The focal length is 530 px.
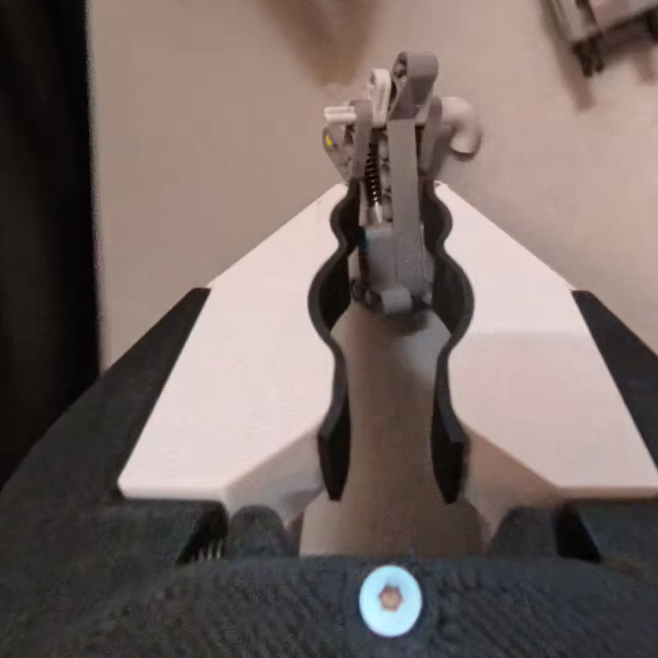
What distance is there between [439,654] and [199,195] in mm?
194

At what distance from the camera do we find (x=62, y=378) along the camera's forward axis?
30.6cm

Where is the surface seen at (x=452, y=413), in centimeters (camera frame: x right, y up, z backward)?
(1.8, -1.1, -7.4)

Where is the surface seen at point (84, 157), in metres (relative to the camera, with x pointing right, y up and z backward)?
(-0.125, 0.093, -0.281)

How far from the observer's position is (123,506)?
0.228ft

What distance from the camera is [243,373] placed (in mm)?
82

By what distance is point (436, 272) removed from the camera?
10.5 cm

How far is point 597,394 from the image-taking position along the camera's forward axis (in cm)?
7.3

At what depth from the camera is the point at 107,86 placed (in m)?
0.245

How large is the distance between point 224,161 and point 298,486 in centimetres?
15.9

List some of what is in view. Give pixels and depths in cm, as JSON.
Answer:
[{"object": "small grey lego assembly", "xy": [398, 149], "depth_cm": 12.7}]

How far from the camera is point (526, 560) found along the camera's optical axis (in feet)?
0.182

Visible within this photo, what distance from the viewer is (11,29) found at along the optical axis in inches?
10.16
